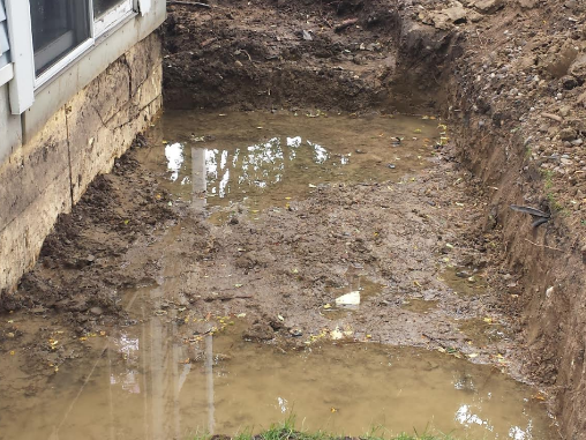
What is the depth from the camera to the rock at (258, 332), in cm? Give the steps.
Edges: (243, 332), (274, 332)
Physical span across the view ≈ 16.1 cm
Apparent span = 274 - 243 = 31 px
Focal length ≈ 890 px
Depth = focal length · physical span / apparent span = 890 · 16.1 / 31 = 462.2 cm
